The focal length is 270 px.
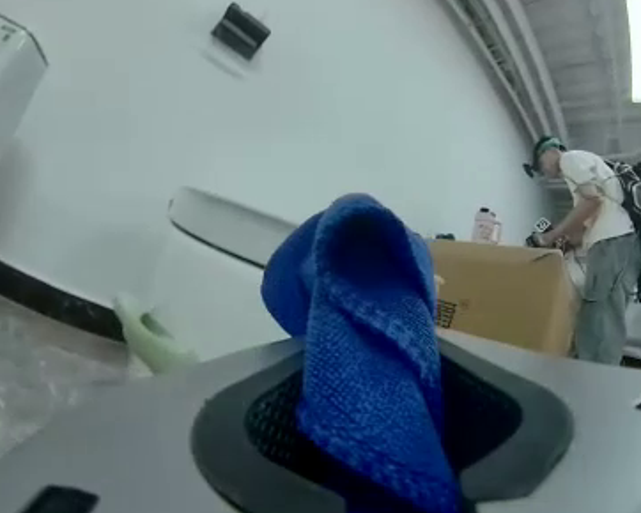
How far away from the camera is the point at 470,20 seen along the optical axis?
137.2 cm

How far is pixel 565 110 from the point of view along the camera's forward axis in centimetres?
195.7

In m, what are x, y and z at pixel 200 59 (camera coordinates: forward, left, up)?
(0.717, 0.425, 0.614)

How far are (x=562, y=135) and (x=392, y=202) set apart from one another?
2.58 m

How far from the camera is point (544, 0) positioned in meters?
1.01

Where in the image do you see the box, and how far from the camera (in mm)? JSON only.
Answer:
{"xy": [500, 294], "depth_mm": 607}

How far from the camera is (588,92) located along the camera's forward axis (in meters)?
1.56

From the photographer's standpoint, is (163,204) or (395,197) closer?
(163,204)

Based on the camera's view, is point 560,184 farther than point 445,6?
Yes

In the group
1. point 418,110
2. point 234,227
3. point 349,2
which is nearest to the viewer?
point 234,227

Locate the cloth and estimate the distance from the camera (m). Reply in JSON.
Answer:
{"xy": [369, 351], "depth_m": 0.075}

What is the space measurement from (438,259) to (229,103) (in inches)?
33.70

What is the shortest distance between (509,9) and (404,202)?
1.82 metres

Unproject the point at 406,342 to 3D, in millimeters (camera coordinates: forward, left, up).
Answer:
(74, -24, -25)

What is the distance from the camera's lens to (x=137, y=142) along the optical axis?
27.38 inches

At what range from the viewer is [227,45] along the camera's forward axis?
742 millimetres

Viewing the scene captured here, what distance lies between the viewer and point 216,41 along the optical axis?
2.368ft

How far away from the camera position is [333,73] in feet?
3.19

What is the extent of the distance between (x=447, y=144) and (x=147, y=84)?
1598 mm
